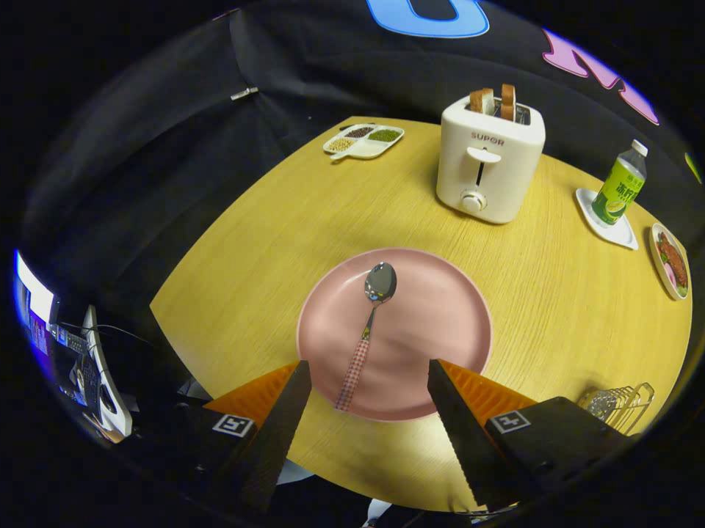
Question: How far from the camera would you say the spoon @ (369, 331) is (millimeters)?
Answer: 246 mm

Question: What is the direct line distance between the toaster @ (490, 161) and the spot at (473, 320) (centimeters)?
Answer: 20.1 cm

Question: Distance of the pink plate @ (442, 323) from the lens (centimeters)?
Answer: 23.9 cm

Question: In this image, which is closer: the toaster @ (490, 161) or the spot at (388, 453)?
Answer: The spot at (388, 453)

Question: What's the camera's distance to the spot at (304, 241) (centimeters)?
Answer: 36.0 cm

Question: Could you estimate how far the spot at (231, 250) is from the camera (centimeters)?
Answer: 38.7 cm

